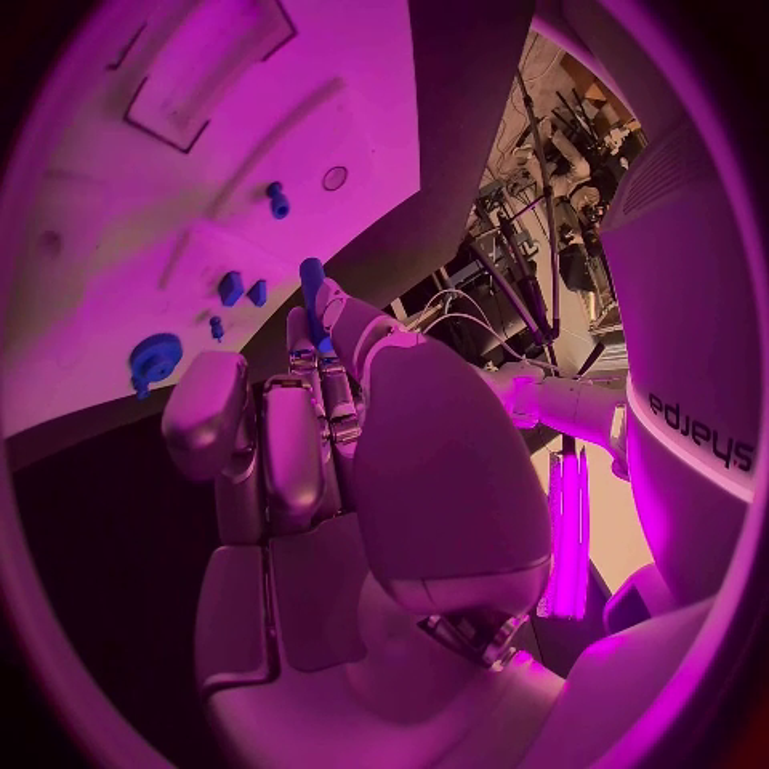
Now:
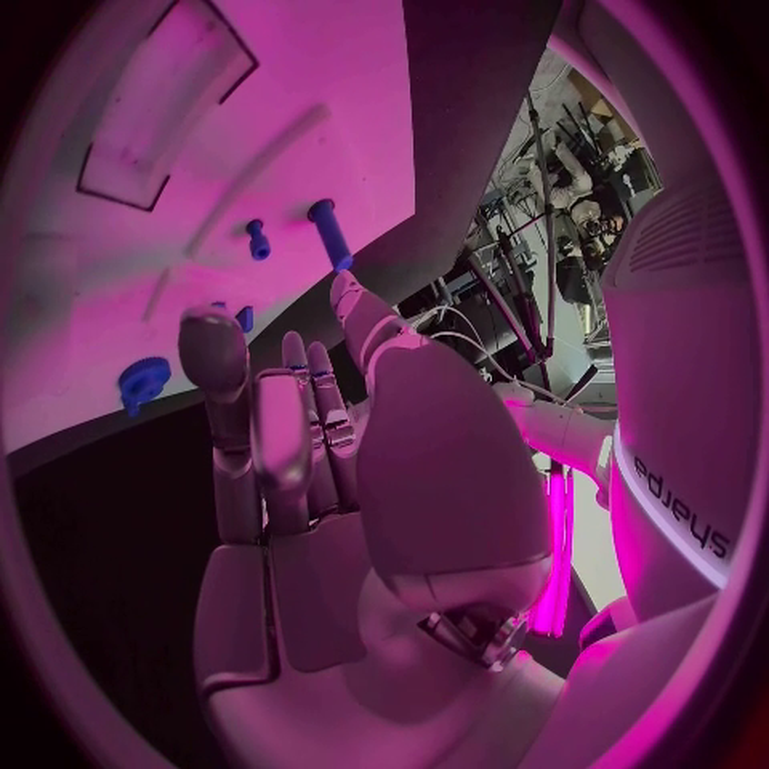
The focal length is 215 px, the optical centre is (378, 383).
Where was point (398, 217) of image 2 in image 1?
[404, 192]
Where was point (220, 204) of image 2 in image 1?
[245, 163]
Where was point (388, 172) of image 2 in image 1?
[396, 145]
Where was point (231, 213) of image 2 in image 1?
[255, 174]
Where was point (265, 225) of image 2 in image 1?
[284, 187]
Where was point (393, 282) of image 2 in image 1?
[400, 264]
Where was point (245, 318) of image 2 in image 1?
[259, 292]
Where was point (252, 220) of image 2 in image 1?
[272, 182]
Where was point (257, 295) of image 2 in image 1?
[270, 268]
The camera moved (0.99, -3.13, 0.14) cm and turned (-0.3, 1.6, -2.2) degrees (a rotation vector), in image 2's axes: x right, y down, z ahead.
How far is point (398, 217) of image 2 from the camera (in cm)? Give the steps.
In image 1: (404, 192)
Lens distortion: too large to triangulate
Depth by eye ≈ 21.8 cm
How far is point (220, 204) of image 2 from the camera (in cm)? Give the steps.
In image 1: (245, 163)
Lens distortion: too large to triangulate
Depth by eye ≈ 8.8 cm
